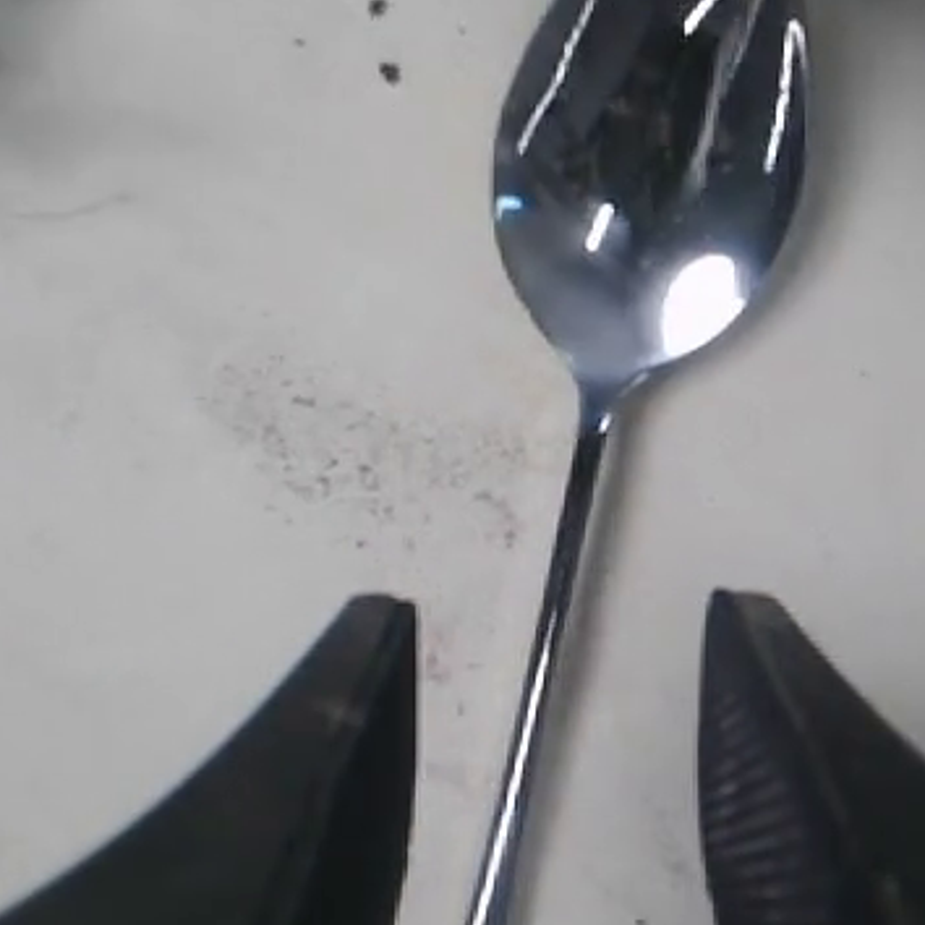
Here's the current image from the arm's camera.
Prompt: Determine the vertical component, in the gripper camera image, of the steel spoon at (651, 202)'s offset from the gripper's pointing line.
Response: The up/down offset of the steel spoon at (651, 202) from the tool axis, in the gripper's own frame, is 3.3 cm up.

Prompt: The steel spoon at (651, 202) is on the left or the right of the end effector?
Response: In this image, the steel spoon at (651, 202) sits on the gripper's right.

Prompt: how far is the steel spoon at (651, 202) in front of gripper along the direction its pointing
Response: Along where the gripper points, the separation between its tips and the steel spoon at (651, 202) is 5.1 cm.

